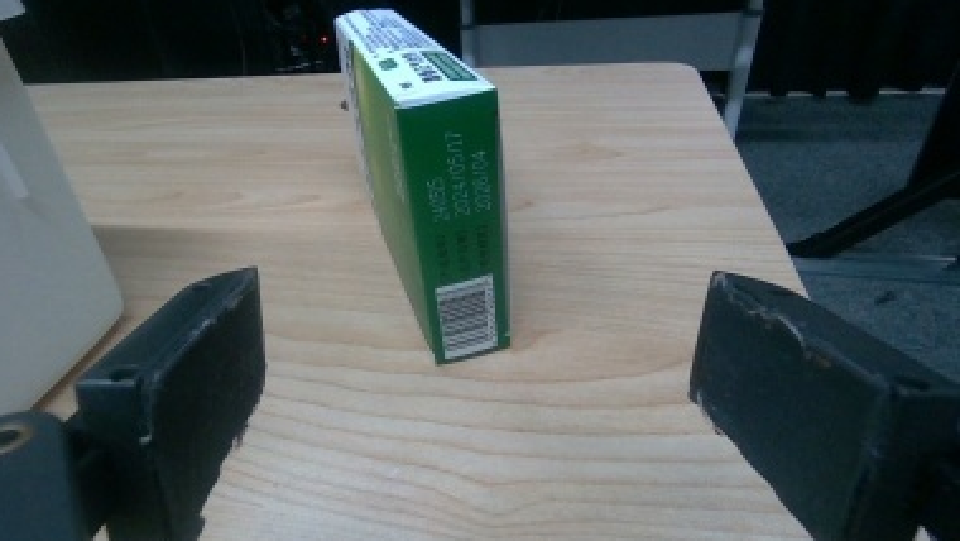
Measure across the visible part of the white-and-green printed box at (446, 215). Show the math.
Real size ≈ 12.2 cm
Edges: (408, 24), (474, 354)
Size in pixels = √((474 − 408)² + (354 − 24)²) = 337 px
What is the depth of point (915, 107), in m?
1.662
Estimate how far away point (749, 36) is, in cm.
123.7
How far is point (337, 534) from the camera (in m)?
0.143
